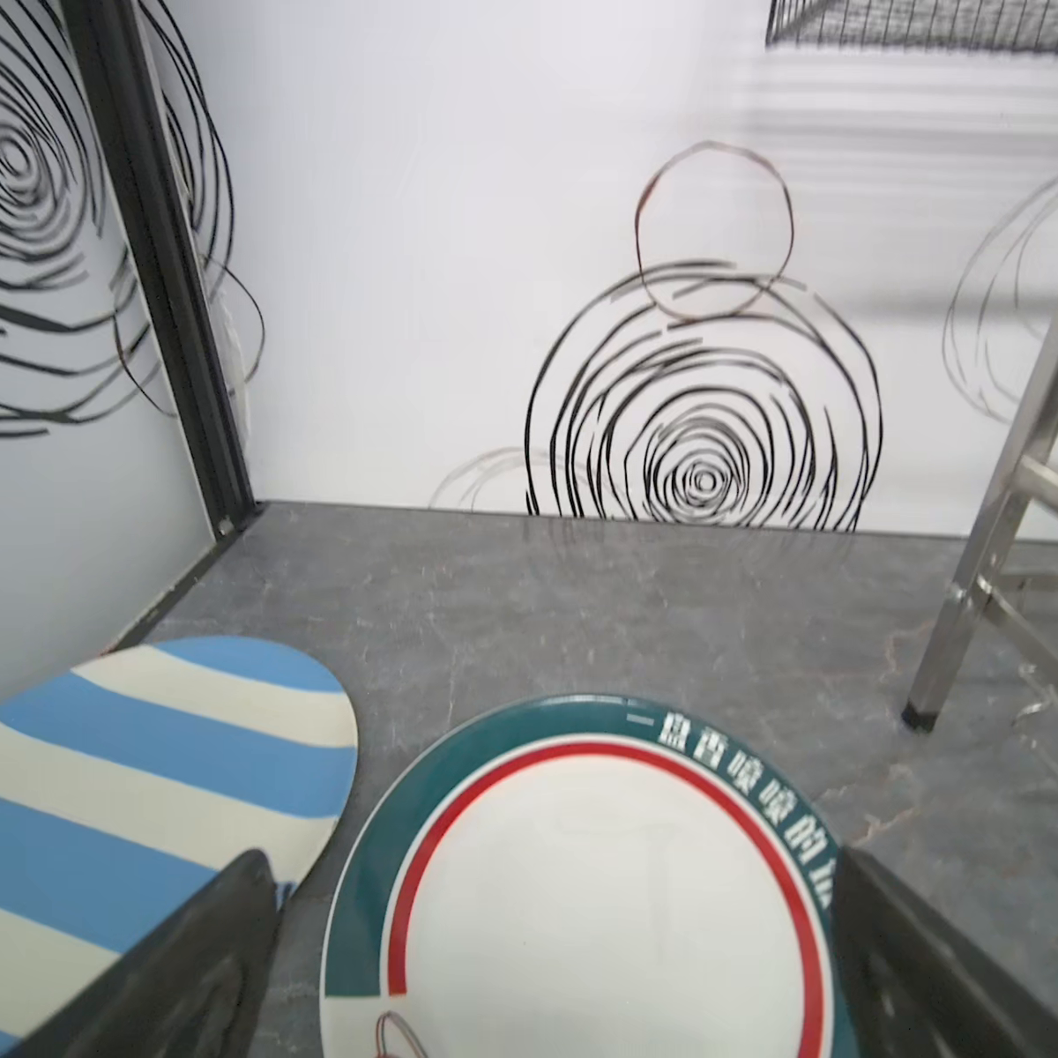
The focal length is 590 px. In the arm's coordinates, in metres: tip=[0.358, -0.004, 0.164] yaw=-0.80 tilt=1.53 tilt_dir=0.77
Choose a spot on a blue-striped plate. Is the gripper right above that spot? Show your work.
Blue-striped plate: pixel (82, 806)
Going straight down, the gripper lands: below the picture
Error right in the picture ≈ -0.205 m
Error up in the picture ≈ 0.121 m
Picture right, in the arm's axes = (cos(yaw), sin(yaw)) = (cos(-0.80), sin(-0.80)) = (0.697, -0.717)
Picture up, in the arm's axes = (-sin(yaw), cos(yaw)) = (0.717, 0.697)
Move = error right × picture right + error up × picture up = -0.205 × (0.697, -0.717) + 0.121 × (0.717, 0.697) = (-0.056, 0.231) m
Goal = tip + move = (0.358, -0.004) + (-0.056, 0.231) = (0.302, 0.227) m
Length of the move = √((-0.056)² + 0.231²) = 0.238 m
Lined up (within 0.02 m)? 0.238 ≥ 0.02, so no
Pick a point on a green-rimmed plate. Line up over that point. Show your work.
Green-rimmed plate: pixel (594, 880)
Going straight down, the gripper lands: below the picture
Error right in the picture ≈ 0.023 m
Error up in the picture ≈ 0.092 m
Picture right, in the arm's axes = (cos(yaw), sin(yaw)) = (cos(-0.80), sin(-0.80)) = (0.697, -0.717)
Picture up, in the arm's axes = (-sin(yaw), cos(yaw)) = (0.717, 0.697)
Move = error right × picture right + error up × picture up = 0.023 × (0.697, -0.717) + 0.092 × (0.717, 0.697) = (0.082, 0.048) m
Goal = tip + move = (0.358, -0.004) + (0.082, 0.048) = (0.440, 0.044) m
Length of the move = √(0.082² + 0.048²) = 0.095 m
Already lined up (within 0.02 m)? 0.095 ≥ 0.02, so no
